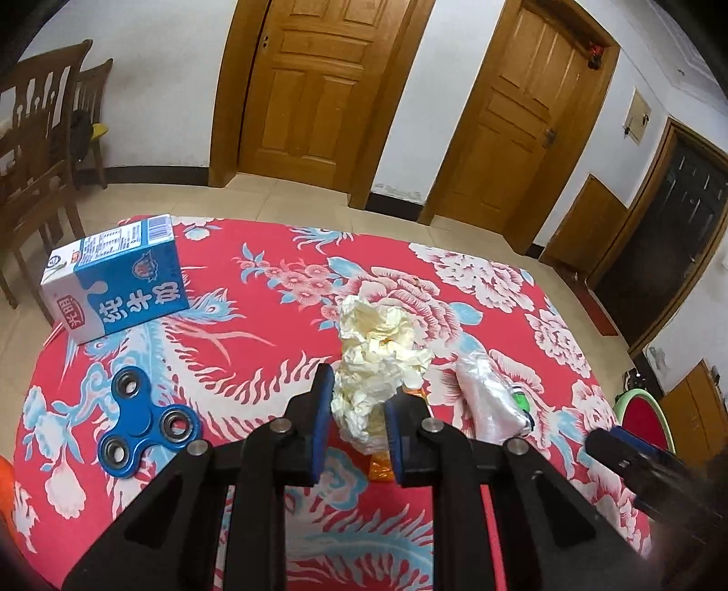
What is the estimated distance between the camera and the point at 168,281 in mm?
159

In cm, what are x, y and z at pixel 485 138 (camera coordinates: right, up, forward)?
(84.0, 109.3, 152.3)

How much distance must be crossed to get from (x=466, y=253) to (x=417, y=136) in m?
0.77

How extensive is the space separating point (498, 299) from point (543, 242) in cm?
212.4

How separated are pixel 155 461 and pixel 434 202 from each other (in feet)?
5.91

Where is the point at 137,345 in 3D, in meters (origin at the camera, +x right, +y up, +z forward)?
(-0.157, -0.031, 0.149)

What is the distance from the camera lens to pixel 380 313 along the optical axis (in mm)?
132

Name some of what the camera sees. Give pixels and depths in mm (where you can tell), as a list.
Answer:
- crumpled paper wad (378,359): 126 mm
- blue milk carton (116,277)

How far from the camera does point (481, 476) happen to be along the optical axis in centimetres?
6.3

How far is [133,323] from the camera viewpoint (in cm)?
15.5

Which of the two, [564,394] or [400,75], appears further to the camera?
[400,75]

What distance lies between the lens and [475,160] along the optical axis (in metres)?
1.64

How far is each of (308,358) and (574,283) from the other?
2.62 metres

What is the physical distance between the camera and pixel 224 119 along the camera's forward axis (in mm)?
1207

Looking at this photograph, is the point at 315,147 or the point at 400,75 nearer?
the point at 400,75

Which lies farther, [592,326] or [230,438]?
[592,326]

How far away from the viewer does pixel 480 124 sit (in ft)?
4.74

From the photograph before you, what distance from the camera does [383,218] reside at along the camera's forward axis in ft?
5.38
